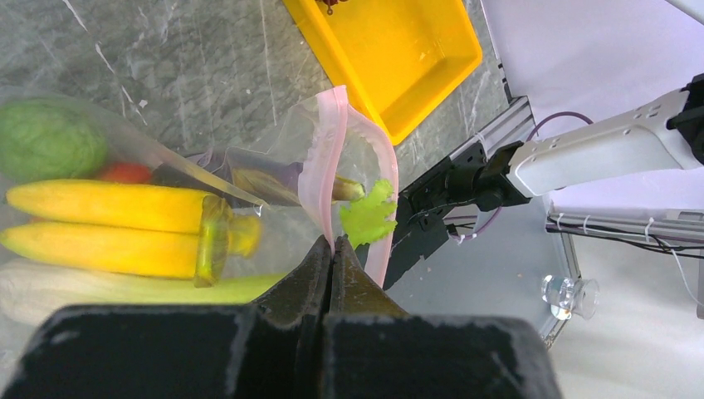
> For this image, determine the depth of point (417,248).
Estimated at 22.9 inches.
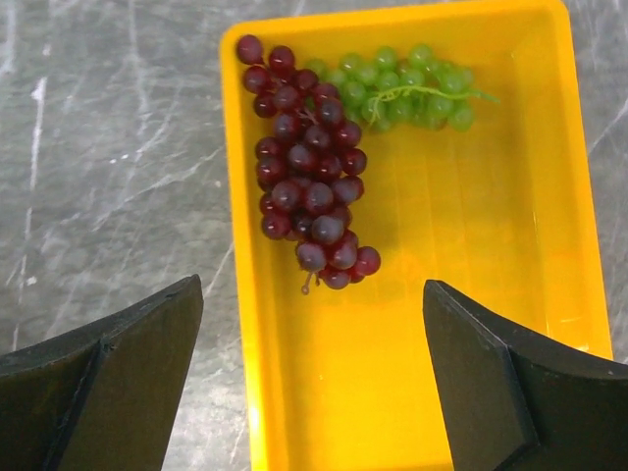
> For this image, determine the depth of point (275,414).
Estimated at 12.2 inches.
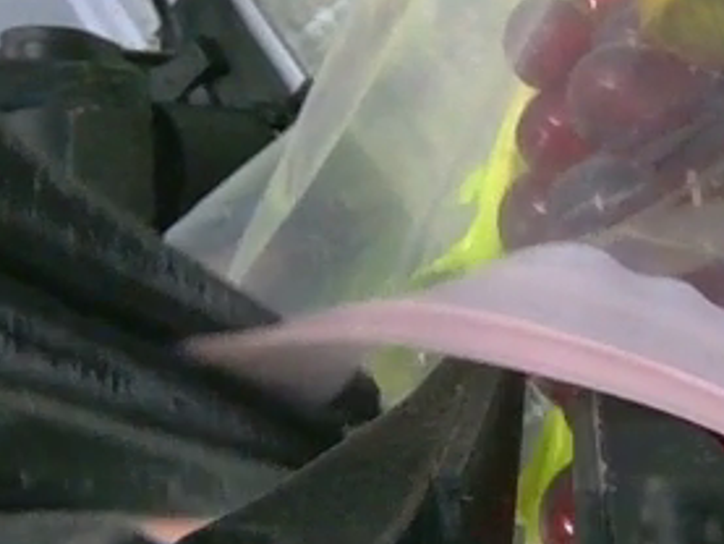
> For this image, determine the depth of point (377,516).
Estimated at 3.2 inches.
